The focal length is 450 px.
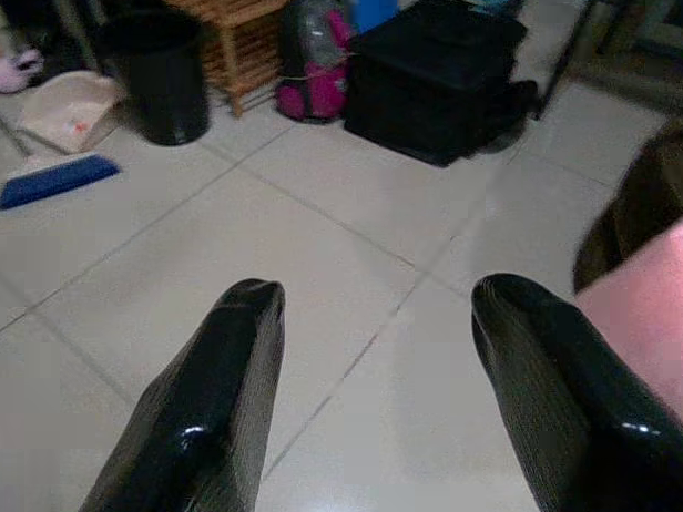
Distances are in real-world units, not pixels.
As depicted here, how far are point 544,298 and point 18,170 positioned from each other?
4.299 feet

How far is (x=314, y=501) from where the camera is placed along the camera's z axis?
2.258 feet

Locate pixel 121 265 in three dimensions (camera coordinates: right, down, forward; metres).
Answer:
(-0.454, 0.019, 0.931)

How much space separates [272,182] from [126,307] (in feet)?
1.422

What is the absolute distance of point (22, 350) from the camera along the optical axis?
2.692ft

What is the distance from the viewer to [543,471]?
0.240 ft

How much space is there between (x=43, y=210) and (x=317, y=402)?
2.488ft

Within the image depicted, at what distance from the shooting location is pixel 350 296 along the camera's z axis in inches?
36.01

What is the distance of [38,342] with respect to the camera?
828 mm

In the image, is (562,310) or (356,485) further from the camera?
(356,485)

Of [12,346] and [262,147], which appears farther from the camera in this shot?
[262,147]

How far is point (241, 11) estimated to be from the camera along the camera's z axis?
1073 mm

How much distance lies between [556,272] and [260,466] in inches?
39.83

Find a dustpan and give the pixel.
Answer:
(72, 111)

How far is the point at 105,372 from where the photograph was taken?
2.628ft

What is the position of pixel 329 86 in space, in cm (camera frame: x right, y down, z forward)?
(-3.1, -43.9, 116.5)

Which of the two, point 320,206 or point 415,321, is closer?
point 415,321

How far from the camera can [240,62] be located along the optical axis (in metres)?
1.192
